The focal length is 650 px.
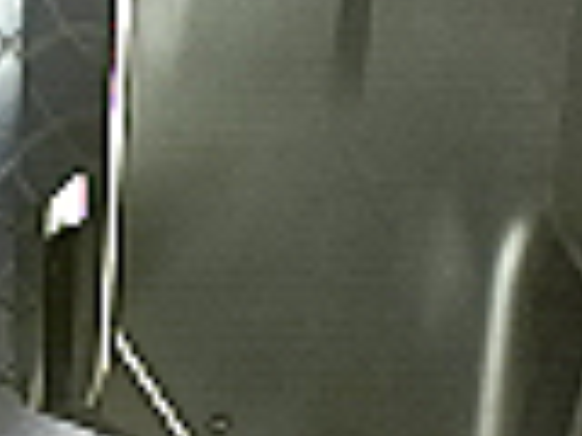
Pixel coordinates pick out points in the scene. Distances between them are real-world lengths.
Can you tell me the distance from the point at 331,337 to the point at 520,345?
0.105 meters

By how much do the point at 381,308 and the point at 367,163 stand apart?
2.72 inches

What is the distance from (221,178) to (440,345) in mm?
139

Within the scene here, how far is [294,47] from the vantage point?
0.932 feet

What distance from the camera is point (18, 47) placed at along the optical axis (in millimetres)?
512

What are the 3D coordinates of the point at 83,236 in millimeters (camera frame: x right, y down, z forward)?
(-83, 8, 271)

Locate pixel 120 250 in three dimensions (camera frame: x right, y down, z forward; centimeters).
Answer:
(-6.6, 1.3, 25.9)

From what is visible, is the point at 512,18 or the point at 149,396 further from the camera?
the point at 512,18

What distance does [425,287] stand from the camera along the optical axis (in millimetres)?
316

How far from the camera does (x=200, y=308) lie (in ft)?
0.893

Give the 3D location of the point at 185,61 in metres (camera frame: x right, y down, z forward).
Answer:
(-0.041, -0.061, 0.265)

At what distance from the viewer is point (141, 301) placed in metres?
0.263

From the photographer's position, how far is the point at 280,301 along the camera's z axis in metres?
0.286

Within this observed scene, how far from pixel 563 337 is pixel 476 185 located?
89 mm

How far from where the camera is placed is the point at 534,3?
34.1 cm

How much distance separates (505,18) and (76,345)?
0.259 m

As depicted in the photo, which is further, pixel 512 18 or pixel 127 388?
pixel 512 18

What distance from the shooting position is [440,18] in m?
0.317

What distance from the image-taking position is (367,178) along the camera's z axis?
0.996 feet

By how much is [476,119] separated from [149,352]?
19.4 centimetres
